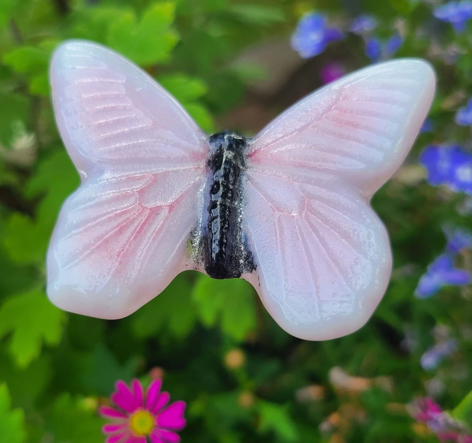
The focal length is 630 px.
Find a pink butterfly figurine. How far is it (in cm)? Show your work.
Position in the image: (228, 193)
Opposite edges: (67, 199), (373, 193)
Size in pixels = sqrt((373 - 67)^2 + (199 - 193)^2) = 306 px
Actual size ≈ 6.8 cm
Depth = focal length * actual size / size in pixels = 630 * 6.8 / 306 = 14.0 cm
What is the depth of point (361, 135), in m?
0.14
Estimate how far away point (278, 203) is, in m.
0.14
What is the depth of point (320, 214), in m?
0.14
